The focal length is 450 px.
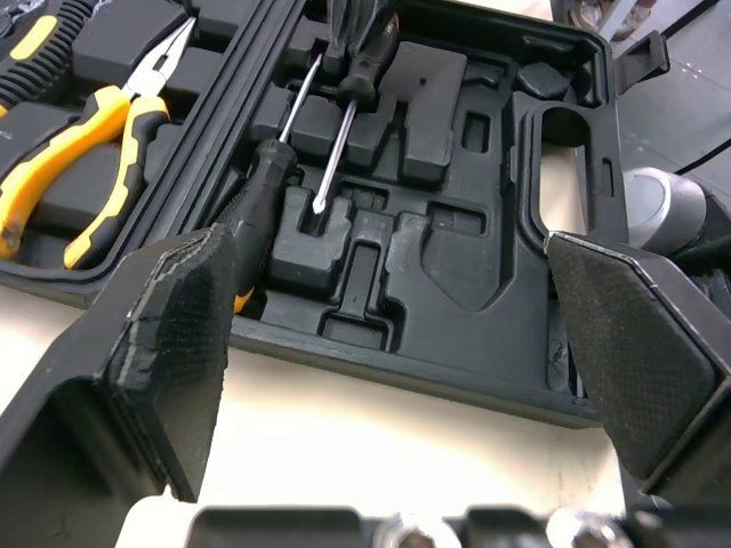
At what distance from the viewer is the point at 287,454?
0.17m

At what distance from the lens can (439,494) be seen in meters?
0.17

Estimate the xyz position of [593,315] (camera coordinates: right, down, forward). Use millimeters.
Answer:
(42, 8, 83)

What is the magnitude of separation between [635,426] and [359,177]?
17.6cm

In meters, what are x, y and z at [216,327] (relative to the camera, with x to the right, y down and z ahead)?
(-0.027, 0.010, 0.082)

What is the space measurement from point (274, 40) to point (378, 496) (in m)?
0.23

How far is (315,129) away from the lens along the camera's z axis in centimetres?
22.0

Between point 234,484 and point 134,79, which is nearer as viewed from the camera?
point 234,484

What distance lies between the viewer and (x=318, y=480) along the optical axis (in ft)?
0.55

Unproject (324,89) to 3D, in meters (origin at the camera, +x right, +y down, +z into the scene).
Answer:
(-0.022, -0.099, 0.242)

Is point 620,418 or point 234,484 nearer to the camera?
point 620,418

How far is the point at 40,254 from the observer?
18.9 cm

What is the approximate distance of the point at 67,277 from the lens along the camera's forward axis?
166mm

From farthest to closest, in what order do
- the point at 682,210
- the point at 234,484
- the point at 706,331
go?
the point at 682,210
the point at 234,484
the point at 706,331

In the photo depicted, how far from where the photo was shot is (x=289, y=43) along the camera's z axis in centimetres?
24.5

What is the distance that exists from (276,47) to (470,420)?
209 millimetres

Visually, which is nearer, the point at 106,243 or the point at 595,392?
the point at 595,392

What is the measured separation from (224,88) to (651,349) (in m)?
0.21

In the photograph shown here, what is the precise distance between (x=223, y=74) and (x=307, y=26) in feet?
0.21

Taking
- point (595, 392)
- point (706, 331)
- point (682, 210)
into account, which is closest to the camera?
point (706, 331)

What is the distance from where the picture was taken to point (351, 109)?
22.3 cm

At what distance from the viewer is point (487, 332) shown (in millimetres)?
179

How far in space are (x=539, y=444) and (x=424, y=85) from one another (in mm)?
186
